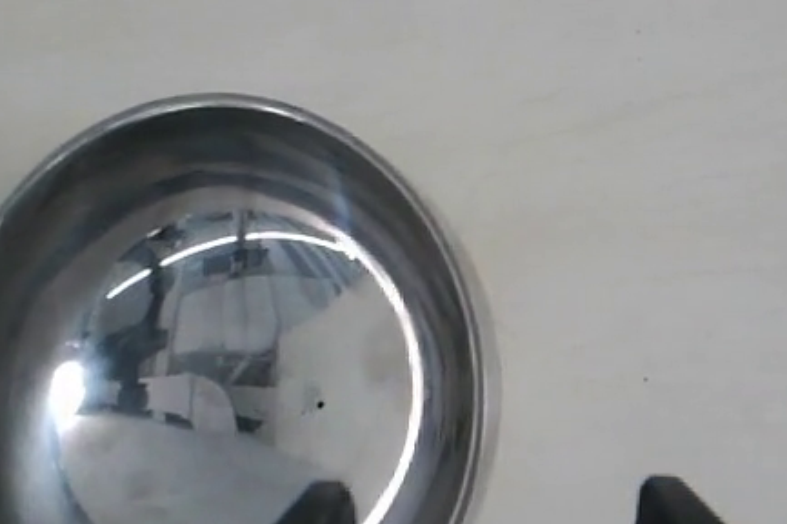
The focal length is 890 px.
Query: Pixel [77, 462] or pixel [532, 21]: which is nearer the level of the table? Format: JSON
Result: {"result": "pixel [532, 21]"}
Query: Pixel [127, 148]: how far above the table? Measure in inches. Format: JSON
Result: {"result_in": 2.3}
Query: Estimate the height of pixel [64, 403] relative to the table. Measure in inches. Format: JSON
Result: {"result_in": 1.5}
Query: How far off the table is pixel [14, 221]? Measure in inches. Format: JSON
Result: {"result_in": 2.4}
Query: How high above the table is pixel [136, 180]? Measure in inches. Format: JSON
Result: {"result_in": 2.1}
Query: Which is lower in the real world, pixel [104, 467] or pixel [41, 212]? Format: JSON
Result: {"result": "pixel [104, 467]"}
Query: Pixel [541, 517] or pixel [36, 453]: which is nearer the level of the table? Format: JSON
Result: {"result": "pixel [541, 517]"}
